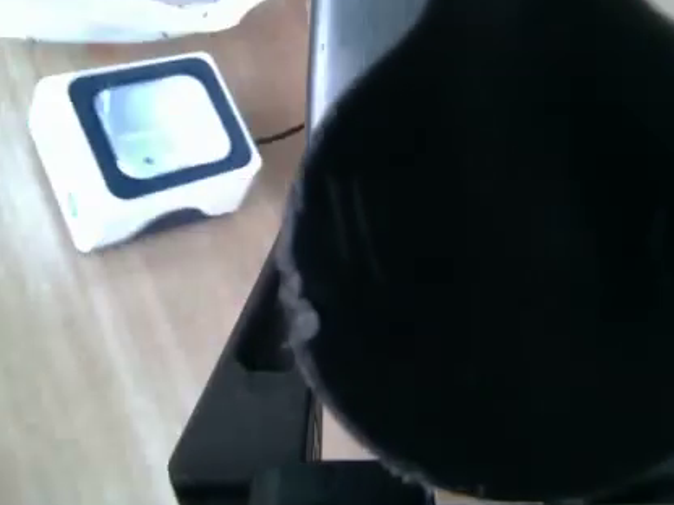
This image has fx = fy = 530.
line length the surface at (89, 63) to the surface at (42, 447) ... 0.26 meters
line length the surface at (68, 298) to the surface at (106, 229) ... 0.05 meters
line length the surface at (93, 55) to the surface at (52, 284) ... 0.18 meters
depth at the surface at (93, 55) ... 0.39 meters
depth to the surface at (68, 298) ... 0.33 meters
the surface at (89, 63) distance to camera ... 0.39 meters
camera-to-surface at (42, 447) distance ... 0.29 meters
